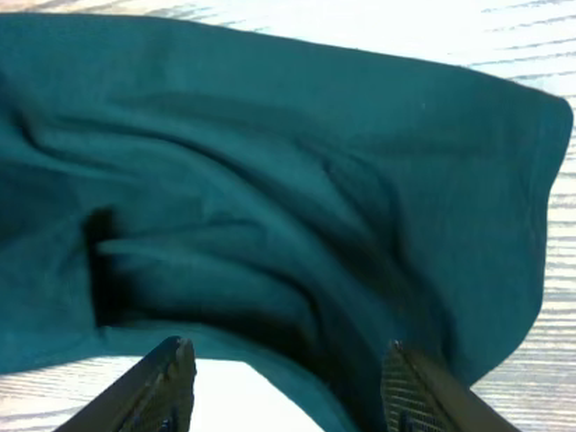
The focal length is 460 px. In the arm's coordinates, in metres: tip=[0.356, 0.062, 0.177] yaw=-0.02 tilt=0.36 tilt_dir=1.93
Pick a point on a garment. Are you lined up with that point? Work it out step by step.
Garment: at (133, 179)
Spot straight below the gripper: (330, 227)
Error right in the image ≈ -0.127 m
Error up in the image ≈ 0.026 m
Image right, in the arm's axes = (cos(yaw), sin(yaw)) = (cos(-0.02), sin(-0.02)) = (1.000, -0.020)
Image up, in the arm's axes = (-sin(yaw), cos(yaw)) = (0.020, 1.000)
Move = error right * image right + error up * image up = -0.127 * (1.000, -0.020) + 0.026 * (0.020, 1.000) = (-0.126, 0.029) m
Target = tip + move = (0.356, 0.062) + (-0.126, 0.029) = (0.230, 0.091) m
Distance to move = sqrt((-0.126)^2 + 0.029^2) = 0.129 m
Lined up (within 0.02 m)? 0.129 >= 0.02, so no
